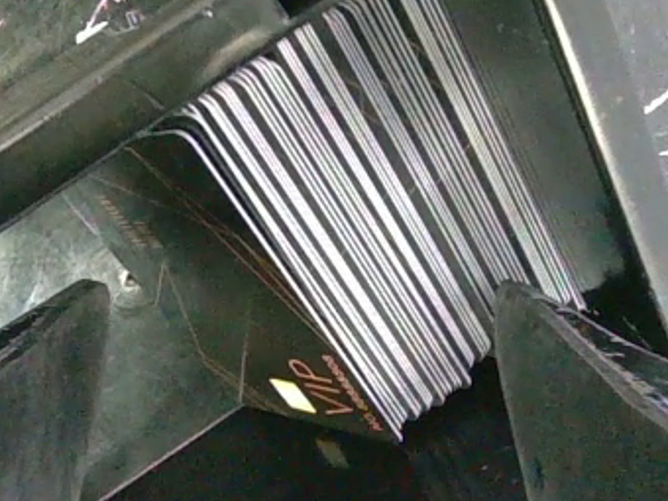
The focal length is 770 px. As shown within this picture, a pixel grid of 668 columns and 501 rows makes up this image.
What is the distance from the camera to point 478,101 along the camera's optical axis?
135mm

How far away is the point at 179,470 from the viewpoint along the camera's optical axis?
0.654 feet

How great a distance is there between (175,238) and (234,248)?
0.065 ft

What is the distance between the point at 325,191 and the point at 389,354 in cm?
3.9

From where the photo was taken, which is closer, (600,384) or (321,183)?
(600,384)

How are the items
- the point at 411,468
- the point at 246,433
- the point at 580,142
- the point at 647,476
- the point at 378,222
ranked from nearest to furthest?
the point at 647,476 < the point at 580,142 < the point at 378,222 < the point at 411,468 < the point at 246,433

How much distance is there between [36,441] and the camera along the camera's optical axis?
0.354 ft

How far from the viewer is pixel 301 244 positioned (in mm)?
135

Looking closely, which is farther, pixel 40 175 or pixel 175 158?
pixel 175 158

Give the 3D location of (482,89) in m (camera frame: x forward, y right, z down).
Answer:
(0.135, 0.026, -0.028)

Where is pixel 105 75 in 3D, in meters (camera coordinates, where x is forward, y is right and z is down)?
(0.083, -0.025, -0.019)

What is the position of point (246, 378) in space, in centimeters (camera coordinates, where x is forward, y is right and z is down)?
(18.6, -2.1, 3.0)

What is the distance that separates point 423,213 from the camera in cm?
14.1

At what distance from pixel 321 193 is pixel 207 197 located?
1.9cm

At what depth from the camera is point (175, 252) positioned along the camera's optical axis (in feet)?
0.52

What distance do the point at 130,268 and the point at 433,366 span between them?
0.07 meters

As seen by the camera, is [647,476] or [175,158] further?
[175,158]

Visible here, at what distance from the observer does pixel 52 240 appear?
0.559 ft

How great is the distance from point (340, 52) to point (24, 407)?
0.232 feet

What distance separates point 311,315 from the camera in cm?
14.3

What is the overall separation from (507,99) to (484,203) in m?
0.03

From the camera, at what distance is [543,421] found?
0.395 feet

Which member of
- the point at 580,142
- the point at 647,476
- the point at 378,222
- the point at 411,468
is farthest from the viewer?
the point at 411,468
